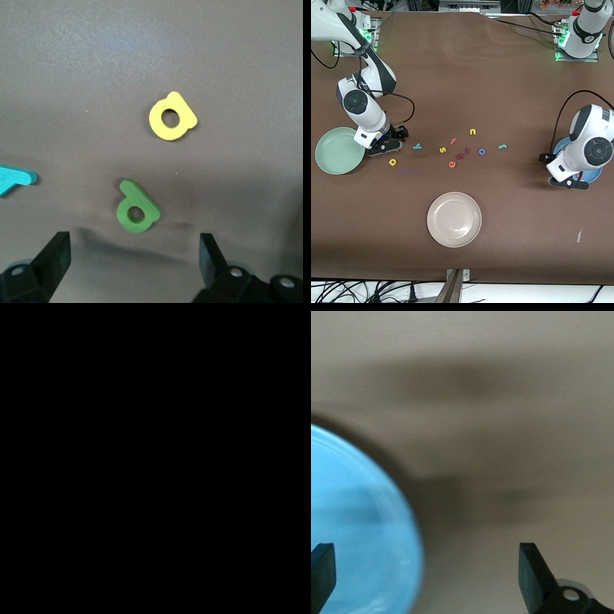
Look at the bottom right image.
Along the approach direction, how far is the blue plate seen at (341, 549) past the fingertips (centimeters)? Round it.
6 cm
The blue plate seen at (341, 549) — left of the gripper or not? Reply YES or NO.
YES
